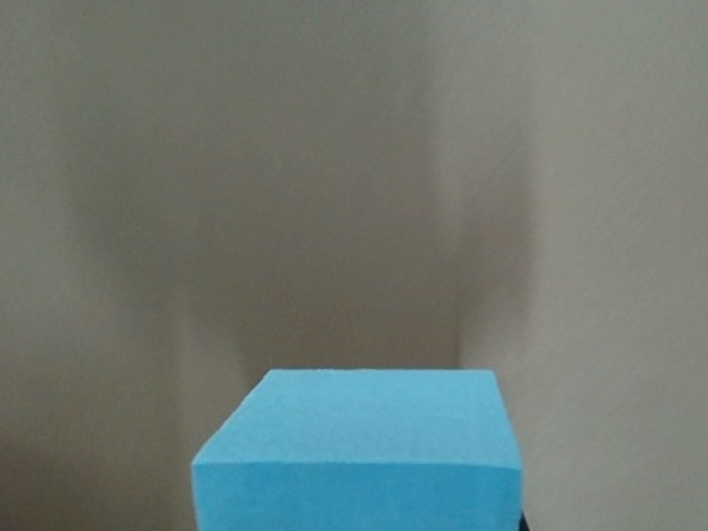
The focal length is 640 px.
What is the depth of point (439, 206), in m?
0.200
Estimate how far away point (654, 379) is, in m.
0.208
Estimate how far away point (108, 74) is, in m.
0.195
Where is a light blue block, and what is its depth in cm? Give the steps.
Position in the image: (358, 492)
Edge pixels: (198, 529), (517, 529)
Size in the image = 517 - 198 = 319 px
Actual size ≈ 5.8 cm
Depth = focal length × actual size / size in the image = 640 × 5.8 / 319 = 11.6 cm
